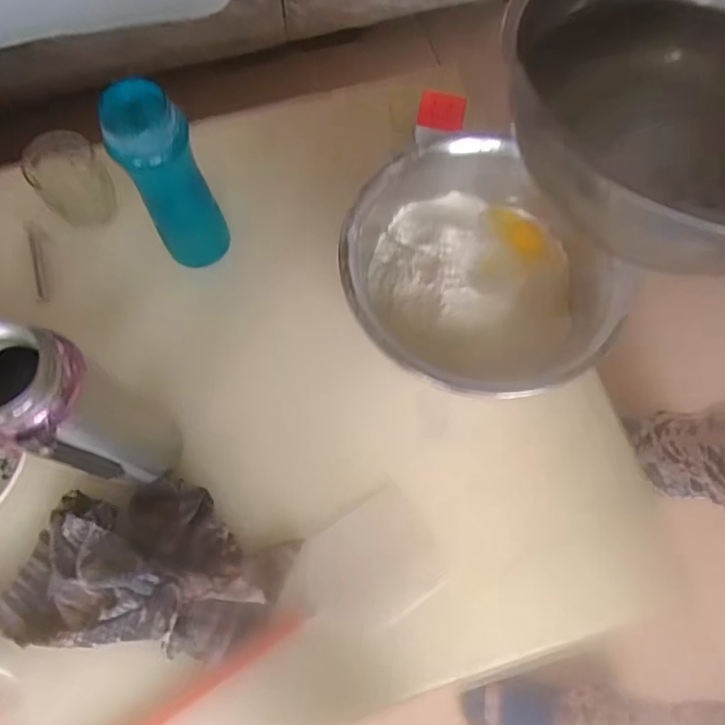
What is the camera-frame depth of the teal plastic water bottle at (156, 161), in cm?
56.2
